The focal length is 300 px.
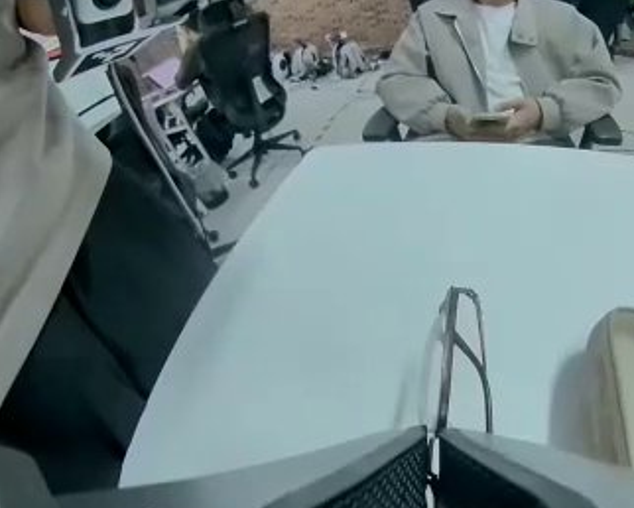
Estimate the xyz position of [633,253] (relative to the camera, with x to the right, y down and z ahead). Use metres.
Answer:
(0.260, -0.007, 0.157)

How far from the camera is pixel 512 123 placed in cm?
50.8

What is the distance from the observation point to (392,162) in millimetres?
364

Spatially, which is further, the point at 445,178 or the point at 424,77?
the point at 424,77

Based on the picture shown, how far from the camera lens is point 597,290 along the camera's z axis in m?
0.156

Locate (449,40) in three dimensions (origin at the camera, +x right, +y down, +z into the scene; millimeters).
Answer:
(291, -559, 626)

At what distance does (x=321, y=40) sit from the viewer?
3.916 metres

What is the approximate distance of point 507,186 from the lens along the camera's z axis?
266 mm

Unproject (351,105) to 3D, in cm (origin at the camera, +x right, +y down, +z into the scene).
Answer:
(24.9, -136.4, 263.8)

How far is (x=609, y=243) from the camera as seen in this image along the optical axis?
174mm

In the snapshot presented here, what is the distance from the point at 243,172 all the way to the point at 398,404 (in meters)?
2.418

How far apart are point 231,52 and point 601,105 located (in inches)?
72.53

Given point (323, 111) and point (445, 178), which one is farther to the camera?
point (323, 111)

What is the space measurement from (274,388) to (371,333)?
86 mm

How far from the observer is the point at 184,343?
0.976 ft

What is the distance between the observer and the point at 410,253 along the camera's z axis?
256 millimetres

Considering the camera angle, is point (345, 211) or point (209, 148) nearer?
point (345, 211)

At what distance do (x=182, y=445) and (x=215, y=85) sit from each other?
196.0cm

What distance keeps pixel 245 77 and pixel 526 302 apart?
2.069 meters

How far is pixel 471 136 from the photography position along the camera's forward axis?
57.0 cm

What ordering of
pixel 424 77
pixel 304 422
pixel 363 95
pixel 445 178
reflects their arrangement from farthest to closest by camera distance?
pixel 363 95 → pixel 424 77 → pixel 445 178 → pixel 304 422

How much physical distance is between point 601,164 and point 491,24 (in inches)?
23.38

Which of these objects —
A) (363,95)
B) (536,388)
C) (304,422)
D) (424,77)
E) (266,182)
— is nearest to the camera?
(536,388)
